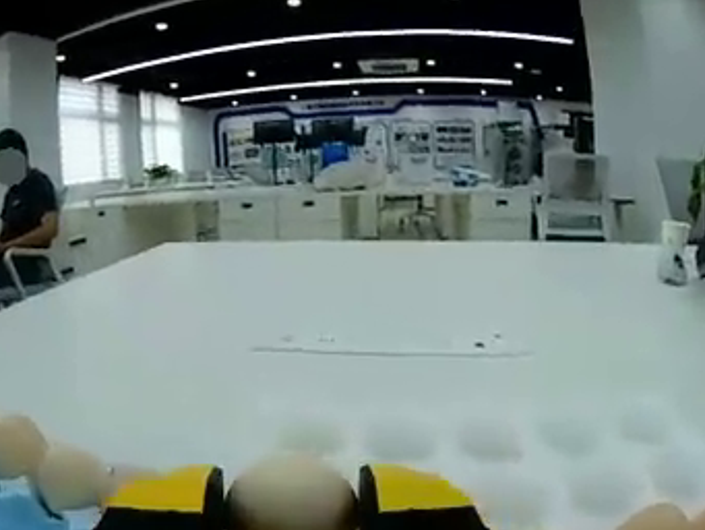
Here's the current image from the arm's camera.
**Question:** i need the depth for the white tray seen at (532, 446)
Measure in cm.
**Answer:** approximately 22.1 cm

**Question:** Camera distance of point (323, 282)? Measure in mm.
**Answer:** approximately 676 mm

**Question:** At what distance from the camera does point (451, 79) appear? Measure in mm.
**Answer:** approximately 5206 mm

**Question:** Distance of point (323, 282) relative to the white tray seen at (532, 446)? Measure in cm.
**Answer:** approximately 48.5 cm

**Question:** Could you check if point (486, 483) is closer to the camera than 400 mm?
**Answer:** yes

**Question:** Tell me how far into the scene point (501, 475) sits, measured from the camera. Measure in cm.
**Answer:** approximately 19.8 cm

